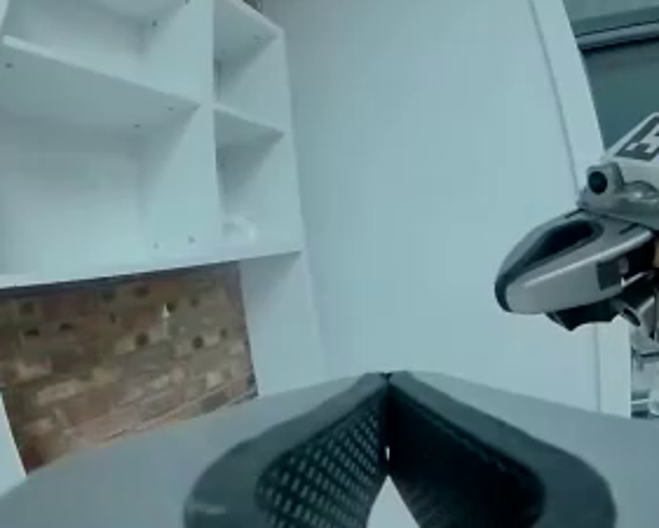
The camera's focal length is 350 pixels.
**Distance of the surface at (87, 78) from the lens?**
That's 49.4 cm.

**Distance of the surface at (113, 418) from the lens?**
That's 79.2 cm.

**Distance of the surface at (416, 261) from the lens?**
That's 113.5 cm.

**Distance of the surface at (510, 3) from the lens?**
That's 88.1 cm.

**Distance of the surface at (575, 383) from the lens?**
That's 93.5 cm.

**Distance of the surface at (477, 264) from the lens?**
That's 104.2 cm.

